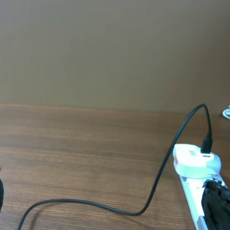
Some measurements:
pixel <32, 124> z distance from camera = 20.9 inches
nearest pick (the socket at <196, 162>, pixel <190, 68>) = the socket at <196, 162>
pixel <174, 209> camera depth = 12.5 inches
